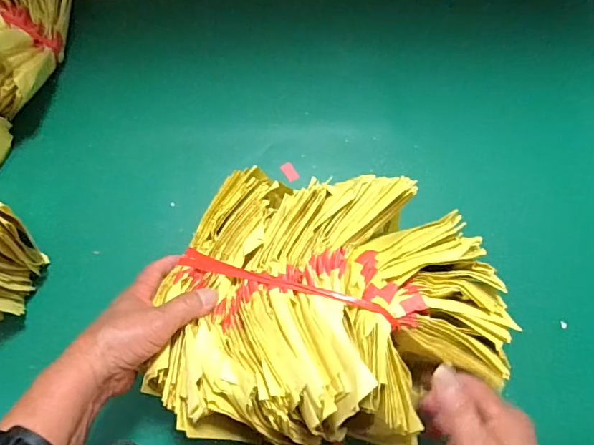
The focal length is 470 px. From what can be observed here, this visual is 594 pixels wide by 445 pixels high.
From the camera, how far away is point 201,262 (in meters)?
0.42

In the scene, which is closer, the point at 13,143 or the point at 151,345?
the point at 151,345

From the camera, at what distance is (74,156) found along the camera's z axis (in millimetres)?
569

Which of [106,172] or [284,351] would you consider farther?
[106,172]

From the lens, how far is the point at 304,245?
39.7cm

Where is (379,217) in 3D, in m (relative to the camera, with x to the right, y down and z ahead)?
(0.071, -0.004, 0.404)

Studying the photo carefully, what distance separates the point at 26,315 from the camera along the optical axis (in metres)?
0.50

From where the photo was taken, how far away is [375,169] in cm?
57.4

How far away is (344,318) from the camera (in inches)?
14.67

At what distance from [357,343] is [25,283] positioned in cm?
36.3

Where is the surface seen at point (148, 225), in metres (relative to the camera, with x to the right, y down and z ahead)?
(-0.175, 0.003, 0.544)

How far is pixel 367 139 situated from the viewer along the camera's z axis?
1.930ft

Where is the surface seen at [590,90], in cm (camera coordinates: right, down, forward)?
(39.0, -17.6, 63.3)

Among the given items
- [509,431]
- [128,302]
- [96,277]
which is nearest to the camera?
[509,431]

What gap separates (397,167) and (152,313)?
348 mm

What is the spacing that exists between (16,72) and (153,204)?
0.20 m

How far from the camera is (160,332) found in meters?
0.36

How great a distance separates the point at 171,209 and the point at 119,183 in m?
0.08

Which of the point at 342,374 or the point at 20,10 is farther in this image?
the point at 20,10

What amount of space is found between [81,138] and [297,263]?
1.169ft

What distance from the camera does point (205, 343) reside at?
37.1 centimetres

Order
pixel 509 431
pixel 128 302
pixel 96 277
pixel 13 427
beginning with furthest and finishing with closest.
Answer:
pixel 96 277, pixel 128 302, pixel 509 431, pixel 13 427

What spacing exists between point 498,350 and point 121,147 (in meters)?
0.47
